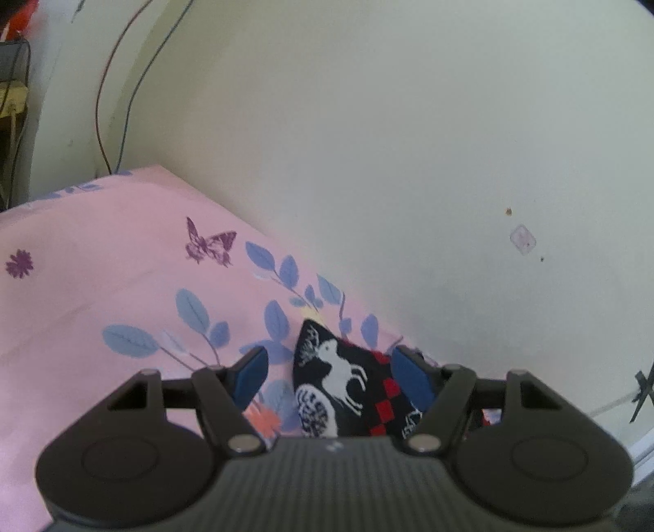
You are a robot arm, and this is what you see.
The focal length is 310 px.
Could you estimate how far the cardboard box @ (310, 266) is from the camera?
I'd need a view that shows the cardboard box, and this one doesn't.
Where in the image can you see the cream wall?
(409, 143)
